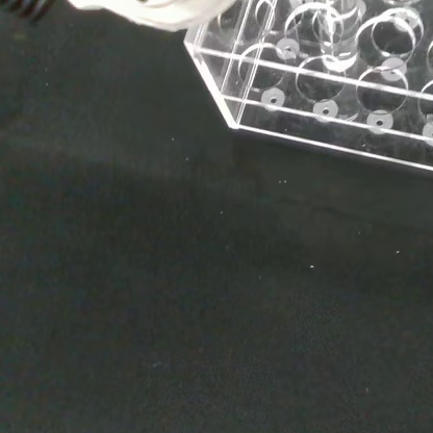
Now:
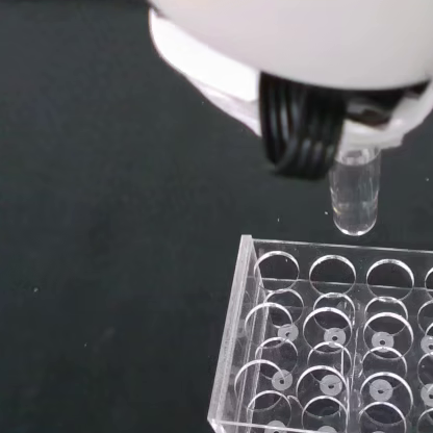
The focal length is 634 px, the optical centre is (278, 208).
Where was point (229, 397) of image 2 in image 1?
[213, 29]
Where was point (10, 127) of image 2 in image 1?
out of view
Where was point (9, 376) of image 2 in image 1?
[7, 12]
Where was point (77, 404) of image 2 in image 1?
[74, 47]
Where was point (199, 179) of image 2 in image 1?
out of view
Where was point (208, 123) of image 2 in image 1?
out of view
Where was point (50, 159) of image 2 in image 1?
out of view
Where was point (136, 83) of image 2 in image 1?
out of view
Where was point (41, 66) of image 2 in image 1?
out of view
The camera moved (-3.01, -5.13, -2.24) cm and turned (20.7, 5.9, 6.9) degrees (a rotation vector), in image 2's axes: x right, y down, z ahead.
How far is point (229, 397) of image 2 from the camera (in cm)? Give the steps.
In image 1: (213, 29)
Lens distortion: small
With the camera's turn undone = (213, 29) rotated by (-20.7, -5.9, -6.9) degrees = (142, 274)
Shift in y = 274 - 397 = -123 px
Pixels from centre = 274 - 208 = 66 px
Depth = (focal length × move down - pixels from centre × move ahead) / shift = (634 × (-5.13) - 66 × (-2.24)) / (-123) = (-3252.42 - (-147.84)) / (-123) = -3104.58 / (-123) = 25.2 cm
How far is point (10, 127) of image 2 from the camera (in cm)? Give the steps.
In image 1: out of view, so can't triangulate
Estimated depth ≈ 43.4 cm
